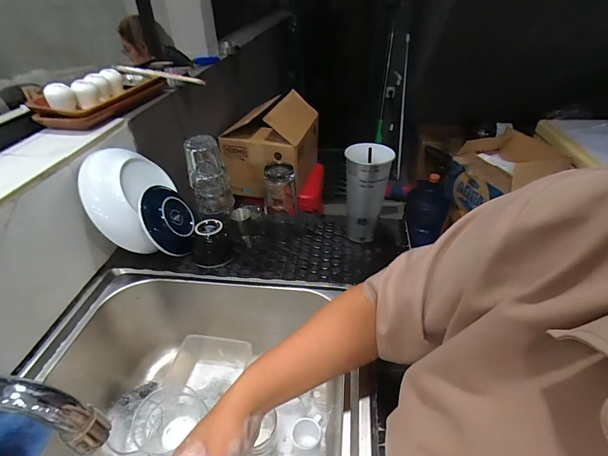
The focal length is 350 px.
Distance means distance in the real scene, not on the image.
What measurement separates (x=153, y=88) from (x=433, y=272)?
2.770 ft

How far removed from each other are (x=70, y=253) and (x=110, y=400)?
278 millimetres

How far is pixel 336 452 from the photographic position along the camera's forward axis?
0.587 meters

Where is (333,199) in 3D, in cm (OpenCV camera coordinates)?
(21.5, -19.9, 257.4)

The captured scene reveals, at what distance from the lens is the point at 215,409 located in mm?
366

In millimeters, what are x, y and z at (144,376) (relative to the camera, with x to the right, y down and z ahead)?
(-332, 311, 722)

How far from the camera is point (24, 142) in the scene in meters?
0.631

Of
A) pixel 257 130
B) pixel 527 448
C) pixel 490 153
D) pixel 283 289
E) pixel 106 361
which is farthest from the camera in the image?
pixel 490 153

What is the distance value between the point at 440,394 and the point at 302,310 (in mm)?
413

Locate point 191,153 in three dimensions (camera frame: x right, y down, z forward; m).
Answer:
(-0.204, -0.133, 0.644)

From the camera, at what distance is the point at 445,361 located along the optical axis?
255 millimetres

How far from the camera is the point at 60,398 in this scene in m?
0.211

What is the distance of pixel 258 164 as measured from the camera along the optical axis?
4.073ft

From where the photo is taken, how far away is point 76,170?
60.0 centimetres

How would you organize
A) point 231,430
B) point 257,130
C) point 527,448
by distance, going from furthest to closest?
point 257,130 → point 231,430 → point 527,448

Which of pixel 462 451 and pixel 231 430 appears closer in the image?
pixel 462 451

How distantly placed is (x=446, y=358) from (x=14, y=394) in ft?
0.912

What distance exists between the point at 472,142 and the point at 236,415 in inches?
70.90

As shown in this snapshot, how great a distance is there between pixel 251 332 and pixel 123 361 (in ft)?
0.886

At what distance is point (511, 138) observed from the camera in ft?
5.991

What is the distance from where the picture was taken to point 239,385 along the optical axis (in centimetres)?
38.3

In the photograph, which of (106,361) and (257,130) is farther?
(257,130)

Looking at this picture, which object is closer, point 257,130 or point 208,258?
point 208,258
